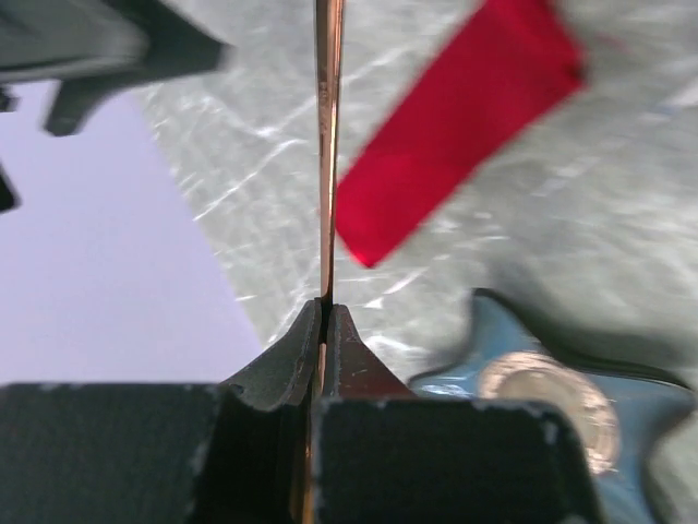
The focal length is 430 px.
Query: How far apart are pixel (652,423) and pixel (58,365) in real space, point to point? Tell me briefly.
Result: Measured point to point, pixel (652,423) and pixel (58,365) are 0.610 m apart.
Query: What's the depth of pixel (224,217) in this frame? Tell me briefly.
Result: Pixel (224,217) appears at a camera distance of 0.626 m.
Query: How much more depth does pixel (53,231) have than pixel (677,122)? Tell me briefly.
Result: With pixel (677,122) set to zero depth, pixel (53,231) sits at 0.364 m.
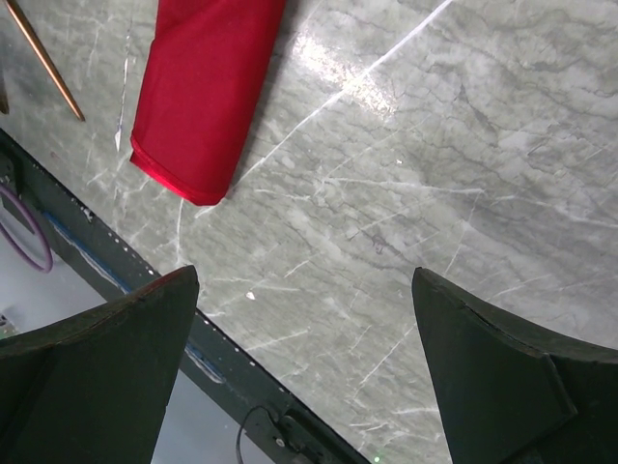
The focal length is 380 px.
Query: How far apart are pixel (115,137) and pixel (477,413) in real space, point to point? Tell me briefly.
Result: Measured point to point, pixel (115,137) and pixel (477,413) are 0.344 m apart.
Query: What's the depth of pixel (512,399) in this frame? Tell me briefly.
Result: Pixel (512,399) appears at a camera distance of 0.074 m.
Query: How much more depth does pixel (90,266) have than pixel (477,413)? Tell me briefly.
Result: With pixel (477,413) set to zero depth, pixel (90,266) sits at 0.364 m.
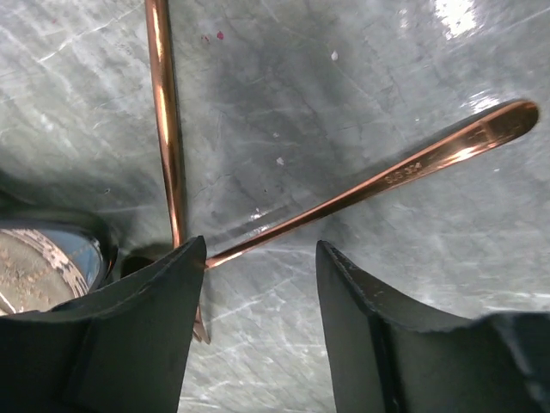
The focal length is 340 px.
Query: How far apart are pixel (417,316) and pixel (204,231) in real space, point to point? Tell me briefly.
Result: Measured point to point, pixel (417,316) and pixel (204,231) are 0.115 m apart.
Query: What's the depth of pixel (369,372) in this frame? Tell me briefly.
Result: Pixel (369,372) appears at a camera distance of 0.071 m.
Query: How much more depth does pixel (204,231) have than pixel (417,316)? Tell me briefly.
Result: With pixel (417,316) set to zero depth, pixel (204,231) sits at 0.095 m.
